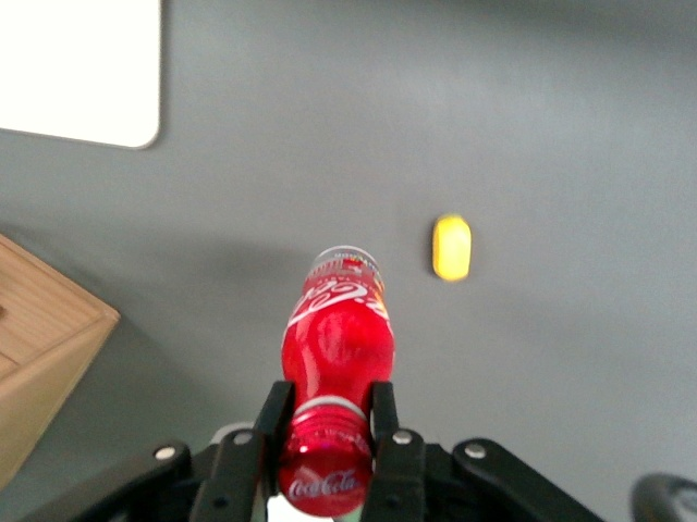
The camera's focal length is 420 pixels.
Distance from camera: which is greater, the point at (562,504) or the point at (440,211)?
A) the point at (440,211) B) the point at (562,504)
A) the point at (440,211)
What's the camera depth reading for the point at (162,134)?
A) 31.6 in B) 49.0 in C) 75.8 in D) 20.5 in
D) 20.5 in
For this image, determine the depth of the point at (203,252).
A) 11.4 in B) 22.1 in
B) 22.1 in
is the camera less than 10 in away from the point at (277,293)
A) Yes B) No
B) No
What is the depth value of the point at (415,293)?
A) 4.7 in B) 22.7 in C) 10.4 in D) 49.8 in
B) 22.7 in
